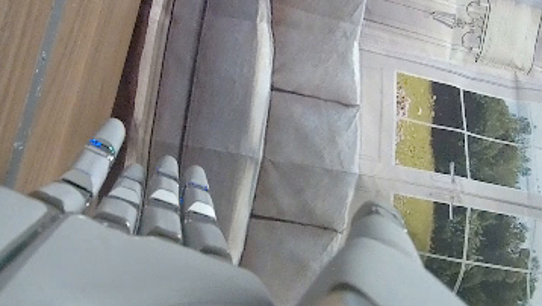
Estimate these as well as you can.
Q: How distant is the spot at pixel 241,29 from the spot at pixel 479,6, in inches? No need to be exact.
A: 17 inches.
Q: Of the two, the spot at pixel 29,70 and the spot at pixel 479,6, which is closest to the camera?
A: The spot at pixel 29,70.
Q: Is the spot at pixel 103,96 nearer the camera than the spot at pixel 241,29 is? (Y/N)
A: Y.
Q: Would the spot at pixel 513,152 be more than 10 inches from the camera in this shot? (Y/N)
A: Y.
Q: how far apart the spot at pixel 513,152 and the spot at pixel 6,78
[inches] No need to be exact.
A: 29 inches.
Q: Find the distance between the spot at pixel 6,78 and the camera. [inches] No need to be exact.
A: 7 inches.
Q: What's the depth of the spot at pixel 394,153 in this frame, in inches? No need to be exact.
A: 22 inches.
